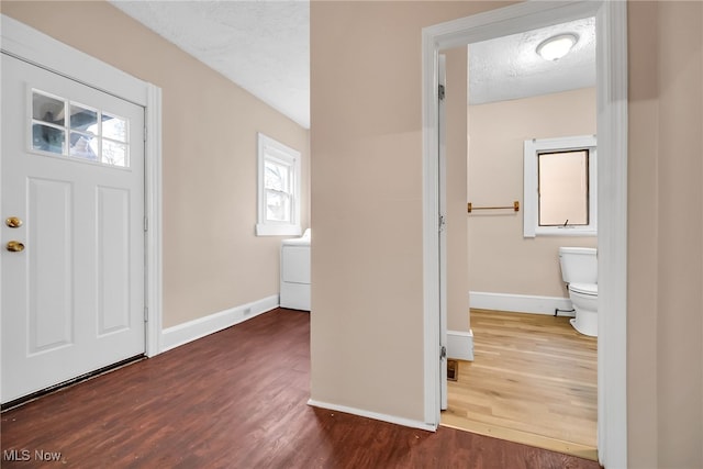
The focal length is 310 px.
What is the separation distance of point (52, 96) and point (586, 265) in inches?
172

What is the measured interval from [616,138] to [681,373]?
0.82 metres

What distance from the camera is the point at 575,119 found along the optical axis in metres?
3.29

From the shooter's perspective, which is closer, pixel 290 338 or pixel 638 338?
pixel 638 338

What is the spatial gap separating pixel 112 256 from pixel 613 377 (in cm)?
277

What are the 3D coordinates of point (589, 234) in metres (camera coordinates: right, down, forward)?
(2.50, 0.00, 3.24)

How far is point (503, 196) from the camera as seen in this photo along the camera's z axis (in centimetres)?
354

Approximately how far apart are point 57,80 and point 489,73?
329cm

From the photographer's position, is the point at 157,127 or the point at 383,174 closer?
the point at 383,174

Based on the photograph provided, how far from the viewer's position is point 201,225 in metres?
2.75

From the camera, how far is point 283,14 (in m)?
2.13

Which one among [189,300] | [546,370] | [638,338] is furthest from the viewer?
[189,300]

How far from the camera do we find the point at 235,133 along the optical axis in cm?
314

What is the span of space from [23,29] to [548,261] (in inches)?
176

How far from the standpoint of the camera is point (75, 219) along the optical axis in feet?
6.13

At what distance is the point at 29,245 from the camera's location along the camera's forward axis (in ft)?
5.50

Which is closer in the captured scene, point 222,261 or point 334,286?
point 334,286

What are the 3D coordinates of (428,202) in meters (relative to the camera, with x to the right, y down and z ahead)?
(0.35, -0.15, 1.41)

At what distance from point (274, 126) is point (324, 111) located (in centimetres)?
239

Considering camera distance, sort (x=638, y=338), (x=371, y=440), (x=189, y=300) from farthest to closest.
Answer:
(x=189, y=300) > (x=371, y=440) > (x=638, y=338)

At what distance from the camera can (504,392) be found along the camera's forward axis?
1761mm

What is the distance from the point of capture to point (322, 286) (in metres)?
1.61

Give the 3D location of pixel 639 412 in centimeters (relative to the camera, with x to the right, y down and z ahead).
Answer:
(105, 65, 112)
